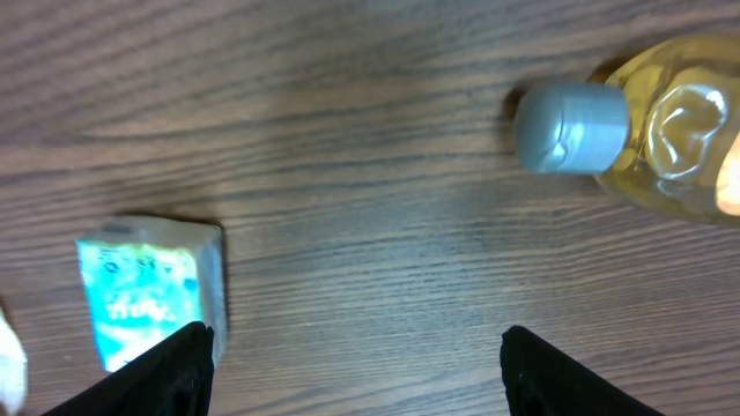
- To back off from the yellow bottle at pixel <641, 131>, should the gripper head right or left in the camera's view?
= left
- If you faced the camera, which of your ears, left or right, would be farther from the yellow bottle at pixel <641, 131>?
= right
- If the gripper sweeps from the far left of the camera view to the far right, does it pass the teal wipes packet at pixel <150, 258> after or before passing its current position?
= before
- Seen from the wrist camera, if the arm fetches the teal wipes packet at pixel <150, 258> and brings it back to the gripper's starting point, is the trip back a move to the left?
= no
